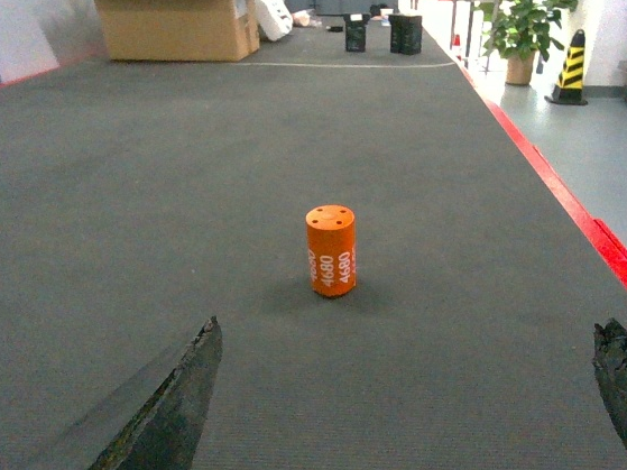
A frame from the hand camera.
required lateral move for the orange cap:
left
forward distance from the fingertips along the gripper's axis to the orange cap:
266 millimeters
